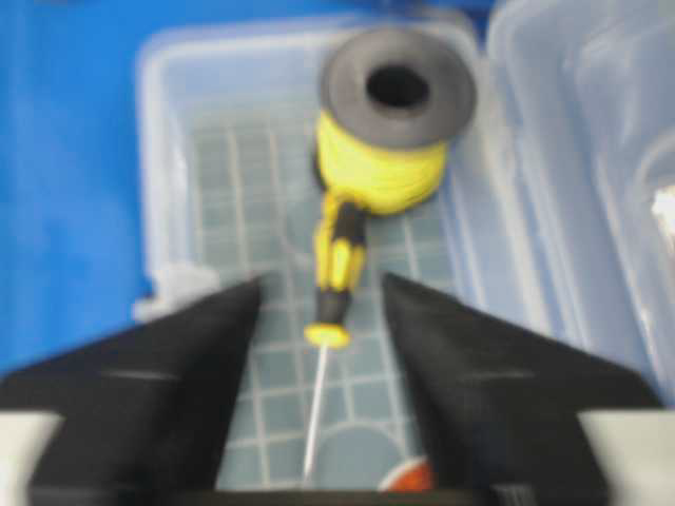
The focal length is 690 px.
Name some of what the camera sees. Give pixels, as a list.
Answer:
- screwdriver [335, 265]

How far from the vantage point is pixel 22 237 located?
414 mm

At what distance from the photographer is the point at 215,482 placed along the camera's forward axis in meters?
0.118

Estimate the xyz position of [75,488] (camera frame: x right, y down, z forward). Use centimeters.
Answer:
(-2.9, 2.5, 7.7)

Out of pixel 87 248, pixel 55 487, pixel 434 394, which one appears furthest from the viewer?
pixel 87 248

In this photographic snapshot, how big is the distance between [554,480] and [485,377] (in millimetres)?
19

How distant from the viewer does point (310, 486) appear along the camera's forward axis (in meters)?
0.362

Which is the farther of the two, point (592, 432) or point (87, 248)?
point (87, 248)

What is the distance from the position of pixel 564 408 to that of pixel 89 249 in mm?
372

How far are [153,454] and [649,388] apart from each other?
0.204 ft

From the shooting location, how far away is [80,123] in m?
0.438

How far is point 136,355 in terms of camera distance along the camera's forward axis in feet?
0.318

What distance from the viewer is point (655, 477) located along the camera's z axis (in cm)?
7.9

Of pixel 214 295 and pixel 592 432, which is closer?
pixel 592 432

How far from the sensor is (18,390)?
0.083 m

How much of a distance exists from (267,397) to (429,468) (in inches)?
10.22

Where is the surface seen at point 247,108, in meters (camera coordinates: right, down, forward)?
(-0.055, -0.099, 0.438)

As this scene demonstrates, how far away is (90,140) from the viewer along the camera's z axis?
0.433m
